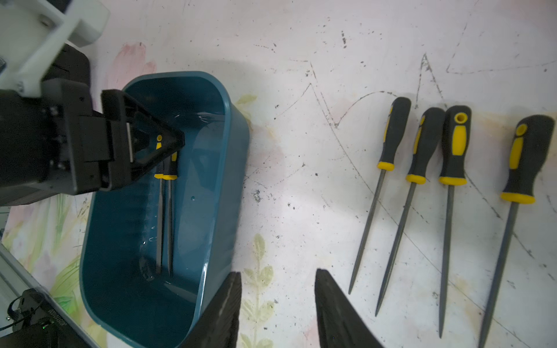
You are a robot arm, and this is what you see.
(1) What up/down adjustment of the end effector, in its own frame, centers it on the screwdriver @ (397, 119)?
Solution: up by 4.9 centimetres
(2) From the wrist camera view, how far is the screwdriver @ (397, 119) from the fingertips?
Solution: approx. 16.2 centimetres
